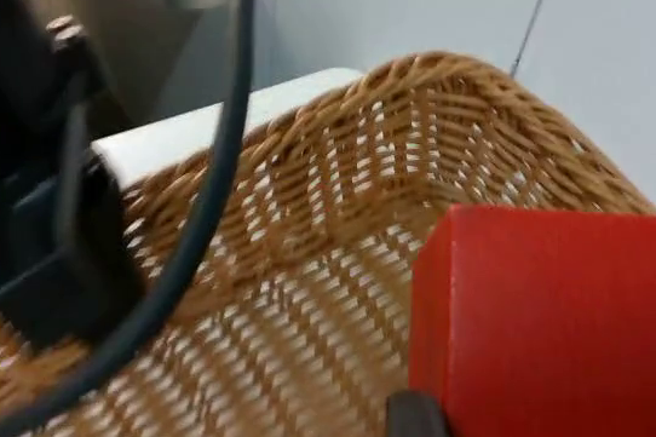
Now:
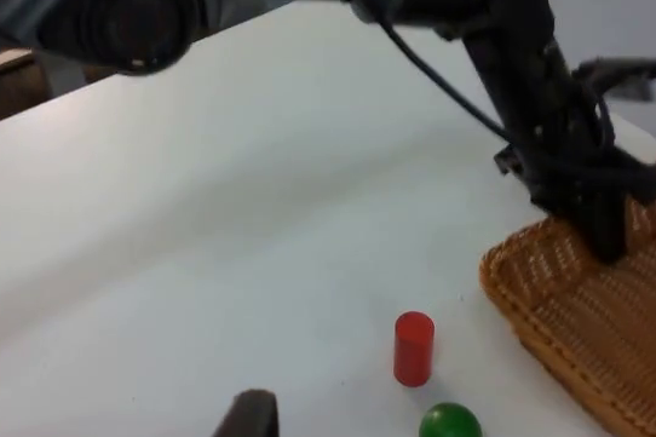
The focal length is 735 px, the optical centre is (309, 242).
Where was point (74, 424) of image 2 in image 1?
out of view
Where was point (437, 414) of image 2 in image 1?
out of view
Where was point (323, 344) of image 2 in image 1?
out of view
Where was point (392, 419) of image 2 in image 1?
out of view
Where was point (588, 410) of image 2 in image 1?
out of view
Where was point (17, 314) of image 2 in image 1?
out of view
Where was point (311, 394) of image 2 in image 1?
out of view
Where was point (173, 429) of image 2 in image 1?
out of view
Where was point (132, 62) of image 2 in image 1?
moved
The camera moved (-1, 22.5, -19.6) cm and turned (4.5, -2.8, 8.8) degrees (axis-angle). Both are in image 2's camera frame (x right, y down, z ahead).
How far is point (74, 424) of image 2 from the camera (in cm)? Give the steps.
Match in image 1: out of view, so can't triangulate
Estimated depth ≈ 56.7 cm
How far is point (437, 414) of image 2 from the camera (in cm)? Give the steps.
Match in image 1: out of view, so can't triangulate
Estimated depth ≈ 52.0 cm
